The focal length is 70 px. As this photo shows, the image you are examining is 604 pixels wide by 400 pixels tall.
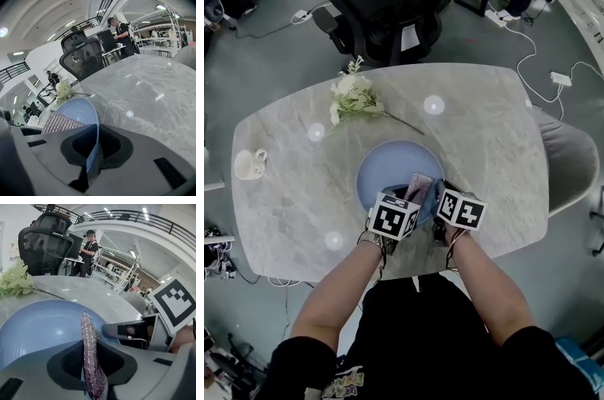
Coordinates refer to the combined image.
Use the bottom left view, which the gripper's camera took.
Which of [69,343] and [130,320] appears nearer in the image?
[69,343]

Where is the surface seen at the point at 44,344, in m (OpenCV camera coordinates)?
(-0.104, 0.084, 0.091)

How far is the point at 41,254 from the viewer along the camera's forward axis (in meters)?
0.37

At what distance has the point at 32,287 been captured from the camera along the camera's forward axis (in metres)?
0.16

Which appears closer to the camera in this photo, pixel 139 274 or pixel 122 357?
pixel 122 357

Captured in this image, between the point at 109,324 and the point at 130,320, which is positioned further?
the point at 130,320

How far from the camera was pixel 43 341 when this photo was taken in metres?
0.10

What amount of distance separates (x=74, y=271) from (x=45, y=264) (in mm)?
1261

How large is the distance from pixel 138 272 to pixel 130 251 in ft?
8.14

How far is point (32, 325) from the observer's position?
10.0cm

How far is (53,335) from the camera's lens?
0.12m

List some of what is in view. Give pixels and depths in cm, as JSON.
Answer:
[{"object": "scrubber", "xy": [91, 357], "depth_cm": 7.6}, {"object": "plate", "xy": [32, 330], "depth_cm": 9.4}]

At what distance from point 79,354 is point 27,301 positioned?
0.22 meters

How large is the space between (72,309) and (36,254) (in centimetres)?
58.8

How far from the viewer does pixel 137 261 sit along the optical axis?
214.8cm

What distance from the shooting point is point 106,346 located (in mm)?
74

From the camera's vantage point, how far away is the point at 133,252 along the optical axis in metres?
3.01

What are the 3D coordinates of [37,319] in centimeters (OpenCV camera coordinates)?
(-14.0, 3.9, 11.4)
